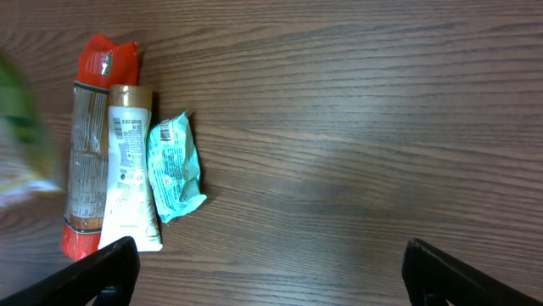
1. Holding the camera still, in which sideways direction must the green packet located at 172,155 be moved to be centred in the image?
Right.
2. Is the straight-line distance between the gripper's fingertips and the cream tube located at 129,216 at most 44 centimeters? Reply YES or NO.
YES.
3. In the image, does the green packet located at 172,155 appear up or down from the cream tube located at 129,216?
Up.
